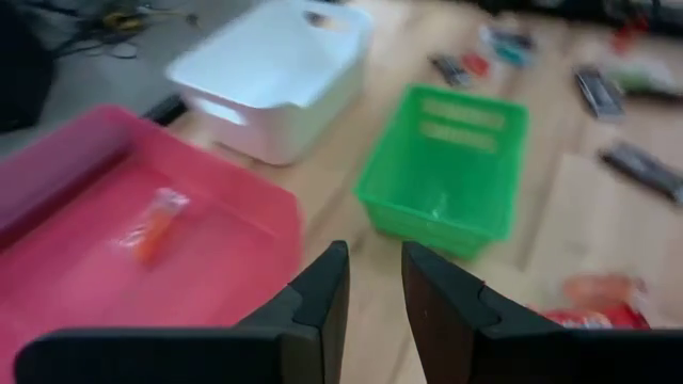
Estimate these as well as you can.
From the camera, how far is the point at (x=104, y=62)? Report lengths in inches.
90.1
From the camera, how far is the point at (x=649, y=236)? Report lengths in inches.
11.1
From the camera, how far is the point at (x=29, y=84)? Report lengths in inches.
75.6
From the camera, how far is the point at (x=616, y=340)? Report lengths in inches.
1.4
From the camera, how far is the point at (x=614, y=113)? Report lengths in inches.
14.7
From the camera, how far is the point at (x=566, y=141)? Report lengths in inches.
14.0
